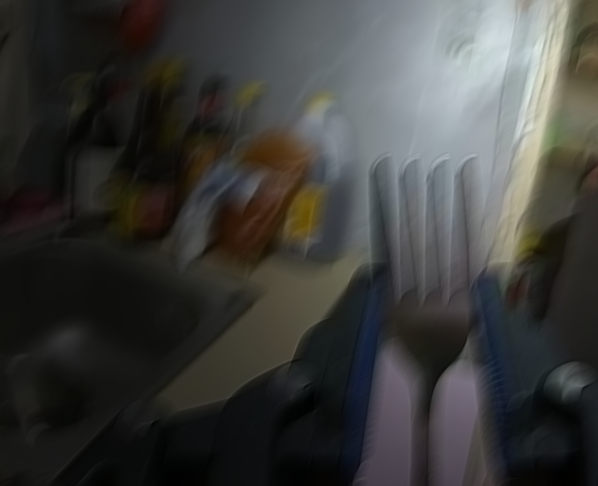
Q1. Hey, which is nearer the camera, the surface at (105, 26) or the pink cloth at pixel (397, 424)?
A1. The pink cloth at pixel (397, 424)

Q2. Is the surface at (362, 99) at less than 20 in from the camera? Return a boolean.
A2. False

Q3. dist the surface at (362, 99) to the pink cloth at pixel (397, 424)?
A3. ~20.4 in

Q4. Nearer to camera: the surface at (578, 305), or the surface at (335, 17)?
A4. The surface at (335, 17)

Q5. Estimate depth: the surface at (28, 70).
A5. ~24.6 in

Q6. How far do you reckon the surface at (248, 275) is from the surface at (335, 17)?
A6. ~16.8 in

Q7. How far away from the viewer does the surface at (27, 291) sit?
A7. ~25.3 in

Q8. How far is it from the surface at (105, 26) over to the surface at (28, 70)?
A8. ~9.0 in

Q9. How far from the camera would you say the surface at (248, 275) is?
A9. ~28.3 in

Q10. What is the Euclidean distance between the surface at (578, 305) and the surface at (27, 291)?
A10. ~54.0 in

